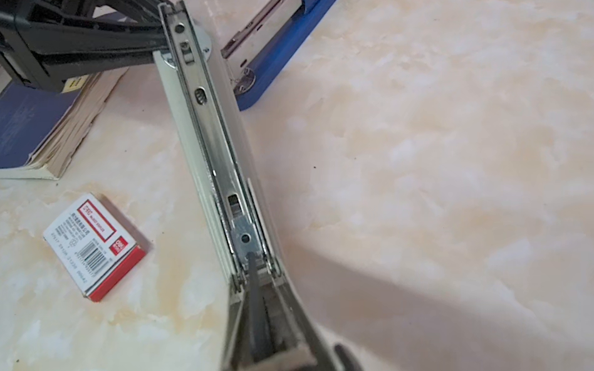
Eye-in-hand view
i need the depth for the surface at (x=385, y=276)
8.4 inches
Estimate depth: the surface at (x=330, y=294).
8.4 inches
Please report the distance between the lens and the surface at (x=64, y=262).
10.2 inches
What distance separates the surface at (x=234, y=29) from the camera?
15.2 inches
Which sits further from the lens, the surface at (x=17, y=108) or the surface at (x=502, y=143)?
The surface at (x=17, y=108)
